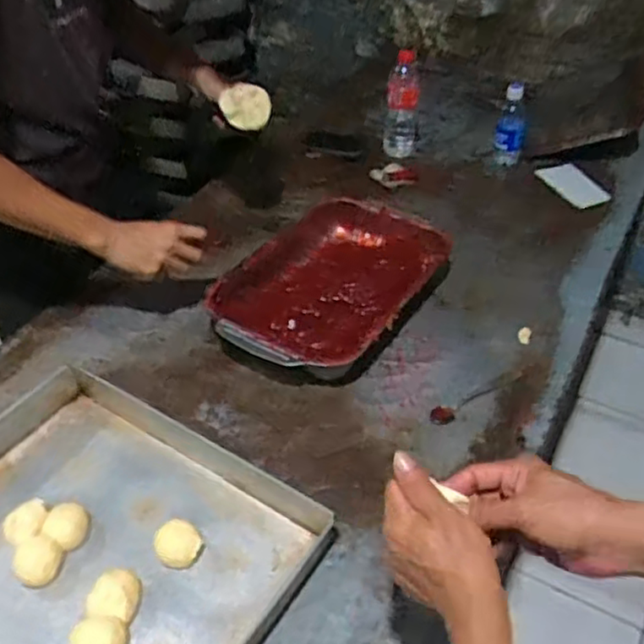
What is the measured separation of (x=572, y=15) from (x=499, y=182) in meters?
0.620

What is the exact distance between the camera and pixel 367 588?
2.474 ft

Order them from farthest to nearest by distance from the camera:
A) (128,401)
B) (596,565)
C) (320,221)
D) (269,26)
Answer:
1. (269,26)
2. (320,221)
3. (128,401)
4. (596,565)

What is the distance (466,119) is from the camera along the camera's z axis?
5.007ft

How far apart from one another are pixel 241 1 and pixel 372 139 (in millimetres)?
956

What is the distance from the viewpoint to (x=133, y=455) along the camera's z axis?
863 mm

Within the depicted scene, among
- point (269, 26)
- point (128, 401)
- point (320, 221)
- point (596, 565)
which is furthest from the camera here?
point (269, 26)

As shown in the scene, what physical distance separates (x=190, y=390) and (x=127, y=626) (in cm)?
34.6

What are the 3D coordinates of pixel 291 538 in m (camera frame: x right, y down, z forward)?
(-0.037, 0.260, 0.800)

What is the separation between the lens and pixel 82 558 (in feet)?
2.626

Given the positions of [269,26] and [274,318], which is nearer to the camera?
[274,318]

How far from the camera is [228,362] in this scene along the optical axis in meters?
1.015

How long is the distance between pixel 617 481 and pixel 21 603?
1577mm

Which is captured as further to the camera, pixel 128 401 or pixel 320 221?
pixel 320 221

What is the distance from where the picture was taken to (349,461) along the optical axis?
888 millimetres

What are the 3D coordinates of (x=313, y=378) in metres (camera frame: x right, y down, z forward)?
(-0.012, 0.083, 0.983)

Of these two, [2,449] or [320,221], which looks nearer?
[2,449]

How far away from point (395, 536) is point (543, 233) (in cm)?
102.3

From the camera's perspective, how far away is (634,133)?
152.8 cm

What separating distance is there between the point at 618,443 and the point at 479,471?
1.485 m

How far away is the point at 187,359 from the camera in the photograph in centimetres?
102.0

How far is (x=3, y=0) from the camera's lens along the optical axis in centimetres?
90.2

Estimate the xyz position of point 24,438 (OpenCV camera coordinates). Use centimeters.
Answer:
(-41.1, 16.1, 92.1)
